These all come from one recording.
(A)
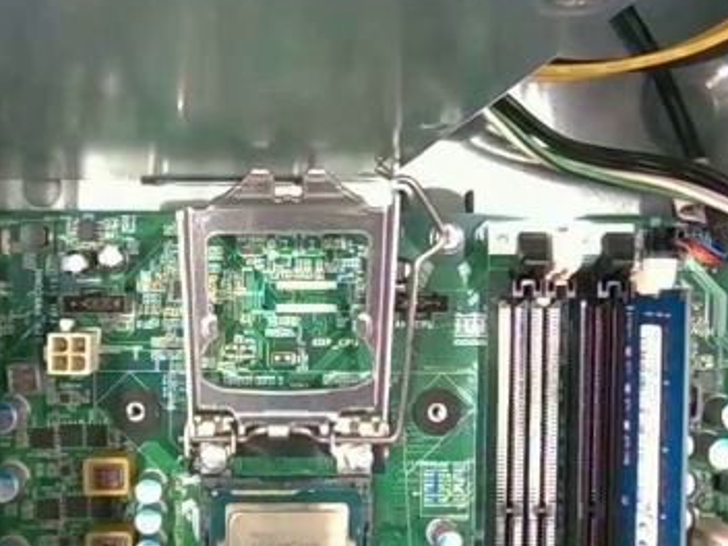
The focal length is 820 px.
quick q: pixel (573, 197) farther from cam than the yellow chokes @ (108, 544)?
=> yes
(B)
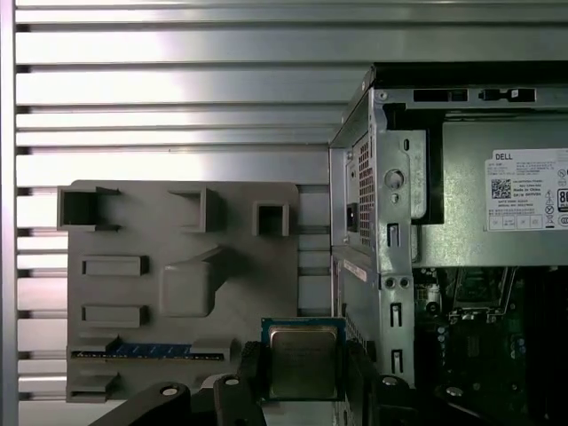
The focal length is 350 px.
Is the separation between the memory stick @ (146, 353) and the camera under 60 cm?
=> yes
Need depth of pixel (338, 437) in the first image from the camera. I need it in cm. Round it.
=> About 20 cm.
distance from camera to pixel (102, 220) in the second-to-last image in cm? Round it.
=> Roughly 20 cm.
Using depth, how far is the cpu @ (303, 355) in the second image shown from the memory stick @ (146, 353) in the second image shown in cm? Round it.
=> Best guess: 22 cm.
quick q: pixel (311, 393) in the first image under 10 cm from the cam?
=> no
